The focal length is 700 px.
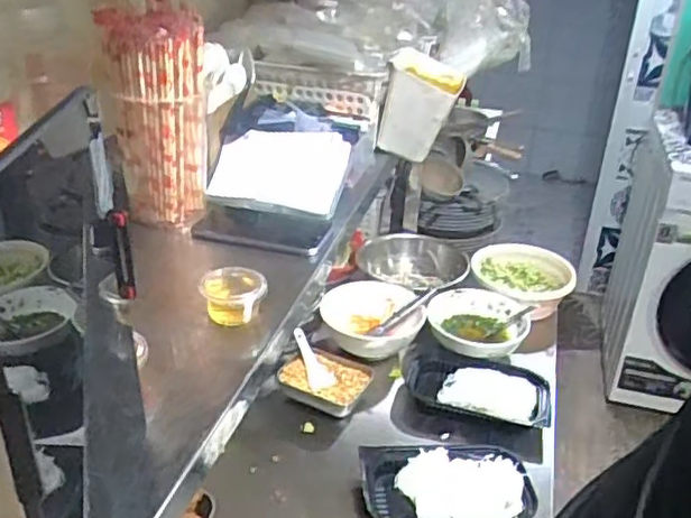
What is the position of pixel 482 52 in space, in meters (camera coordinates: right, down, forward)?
(0.252, -0.379, 1.289)

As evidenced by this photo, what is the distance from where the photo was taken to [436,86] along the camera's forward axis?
3.316 feet

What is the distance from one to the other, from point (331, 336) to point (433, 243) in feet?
1.401

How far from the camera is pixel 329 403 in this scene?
3.520 feet

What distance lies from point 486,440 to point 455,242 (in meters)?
0.612

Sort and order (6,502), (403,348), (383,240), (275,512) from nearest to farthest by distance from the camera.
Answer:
(6,502) → (275,512) → (403,348) → (383,240)

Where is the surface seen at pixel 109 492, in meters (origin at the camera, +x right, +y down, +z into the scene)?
(-0.154, 0.153, 0.459)

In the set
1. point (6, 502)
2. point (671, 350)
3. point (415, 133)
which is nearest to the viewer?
point (6, 502)

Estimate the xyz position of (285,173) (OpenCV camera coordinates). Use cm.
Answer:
(-8.7, -12.4, 101.9)

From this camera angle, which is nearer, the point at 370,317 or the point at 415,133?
the point at 415,133

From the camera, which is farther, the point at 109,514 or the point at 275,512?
the point at 275,512

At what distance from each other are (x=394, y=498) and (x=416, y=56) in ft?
2.191

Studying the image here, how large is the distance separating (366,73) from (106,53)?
0.373m

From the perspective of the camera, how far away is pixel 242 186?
104.1 cm

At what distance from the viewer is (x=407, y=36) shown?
1100 mm

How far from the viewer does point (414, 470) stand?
0.978m

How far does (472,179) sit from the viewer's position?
66.33 inches

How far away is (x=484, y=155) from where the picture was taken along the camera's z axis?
89.29 inches

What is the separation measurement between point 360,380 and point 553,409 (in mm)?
301

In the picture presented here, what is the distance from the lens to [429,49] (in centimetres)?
117.0

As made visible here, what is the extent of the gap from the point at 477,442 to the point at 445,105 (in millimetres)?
493

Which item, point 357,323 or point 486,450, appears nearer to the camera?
point 486,450

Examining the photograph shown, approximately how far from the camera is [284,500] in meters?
0.950
